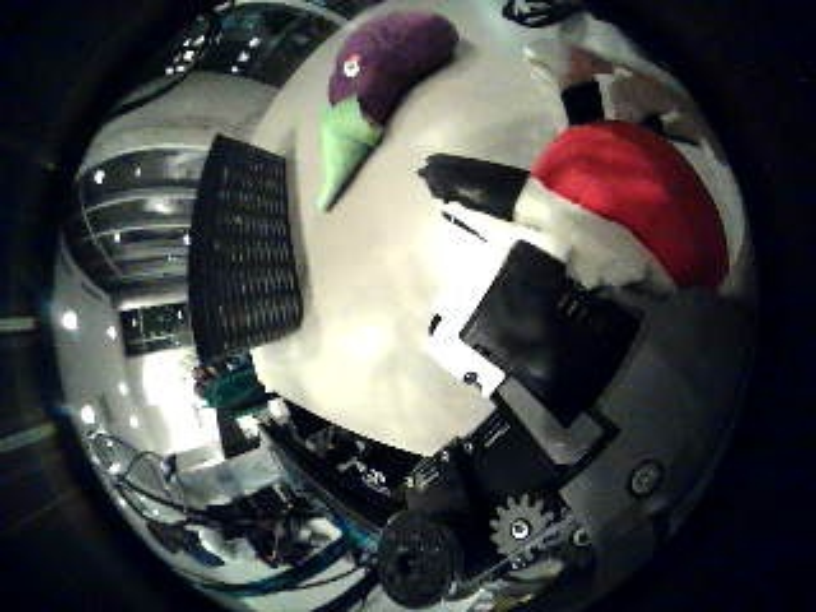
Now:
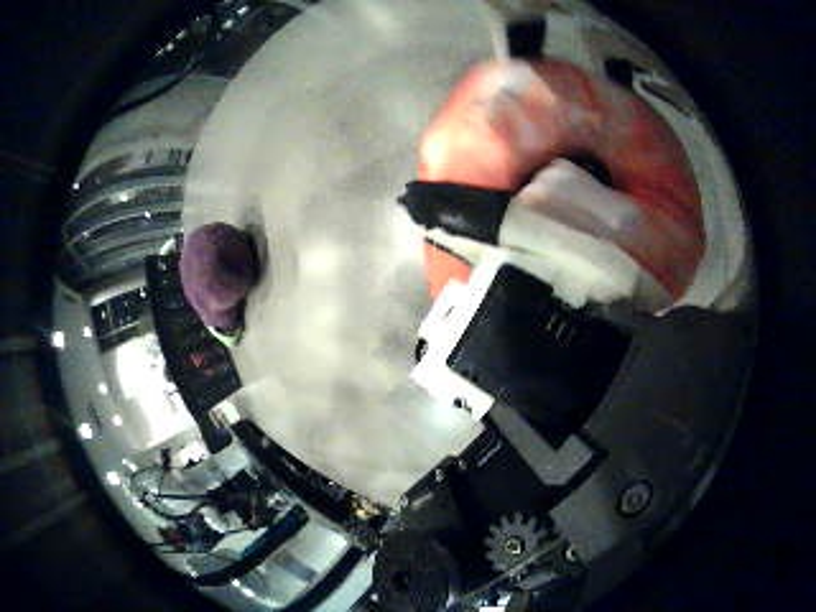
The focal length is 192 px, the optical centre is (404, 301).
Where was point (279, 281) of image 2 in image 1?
[494, 55]
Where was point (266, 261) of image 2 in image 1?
[468, 52]
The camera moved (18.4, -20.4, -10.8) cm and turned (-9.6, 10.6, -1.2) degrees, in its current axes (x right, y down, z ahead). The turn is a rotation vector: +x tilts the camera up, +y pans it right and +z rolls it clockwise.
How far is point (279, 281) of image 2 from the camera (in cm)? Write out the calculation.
Same point in image 1: (494, 55)
Lens distortion: too large to triangulate
Depth ~ 15.2 cm
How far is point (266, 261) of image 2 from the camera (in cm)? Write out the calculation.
Same point in image 1: (468, 52)
Lens distortion: too large to triangulate
Depth ~ 15.6 cm
